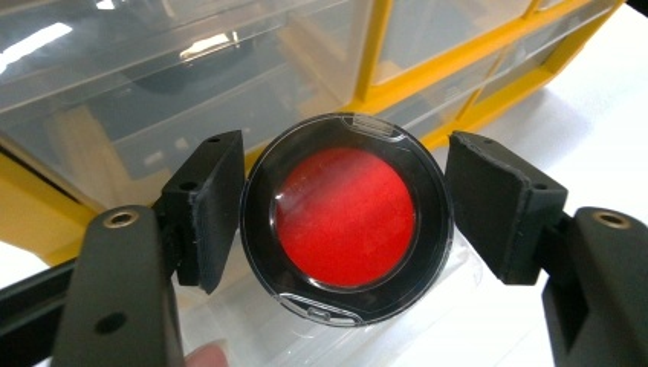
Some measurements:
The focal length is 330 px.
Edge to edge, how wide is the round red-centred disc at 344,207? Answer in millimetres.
34 millimetres
